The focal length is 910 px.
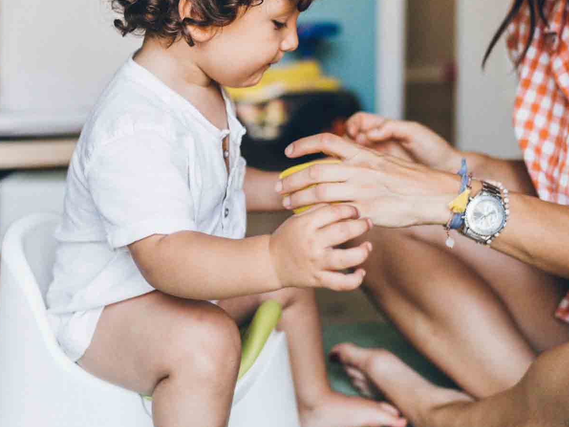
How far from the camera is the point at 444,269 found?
1.25 m

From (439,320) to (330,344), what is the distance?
1.22 ft

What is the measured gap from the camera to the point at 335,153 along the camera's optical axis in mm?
1033

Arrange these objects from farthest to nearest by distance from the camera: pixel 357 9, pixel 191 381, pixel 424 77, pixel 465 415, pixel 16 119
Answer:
pixel 424 77 > pixel 357 9 > pixel 16 119 > pixel 465 415 > pixel 191 381

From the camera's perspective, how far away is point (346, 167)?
99cm

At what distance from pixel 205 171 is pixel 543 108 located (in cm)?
52

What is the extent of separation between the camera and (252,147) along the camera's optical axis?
2.72 metres

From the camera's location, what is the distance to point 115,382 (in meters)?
1.04

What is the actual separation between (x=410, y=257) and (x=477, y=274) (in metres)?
0.10

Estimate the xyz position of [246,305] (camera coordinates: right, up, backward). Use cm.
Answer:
(-5, -12, -120)

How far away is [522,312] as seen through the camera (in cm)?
127

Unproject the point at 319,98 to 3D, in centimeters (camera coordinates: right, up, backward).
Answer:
(11, 34, -271)

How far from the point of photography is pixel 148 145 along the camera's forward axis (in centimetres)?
93

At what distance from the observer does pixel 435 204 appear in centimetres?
101

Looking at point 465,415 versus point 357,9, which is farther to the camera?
point 357,9

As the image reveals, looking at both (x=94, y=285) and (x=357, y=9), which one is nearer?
(x=94, y=285)

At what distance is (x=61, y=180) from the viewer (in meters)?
2.20

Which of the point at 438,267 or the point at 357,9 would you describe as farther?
the point at 357,9

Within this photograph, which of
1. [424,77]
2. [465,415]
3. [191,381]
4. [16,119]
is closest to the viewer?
[191,381]

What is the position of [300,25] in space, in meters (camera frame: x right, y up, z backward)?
(0.05, 0.58, -2.78)

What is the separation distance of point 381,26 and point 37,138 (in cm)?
120

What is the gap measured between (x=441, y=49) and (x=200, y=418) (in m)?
4.23

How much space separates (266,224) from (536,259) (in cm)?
133
